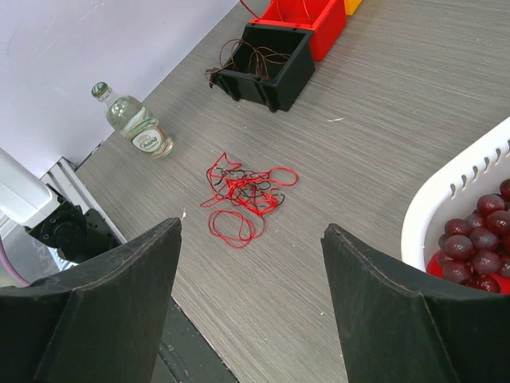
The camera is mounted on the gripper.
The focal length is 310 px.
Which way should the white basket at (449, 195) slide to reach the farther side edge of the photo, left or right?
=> left
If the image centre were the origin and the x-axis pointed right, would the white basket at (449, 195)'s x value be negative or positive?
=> positive
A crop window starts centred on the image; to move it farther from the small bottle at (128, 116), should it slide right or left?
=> right
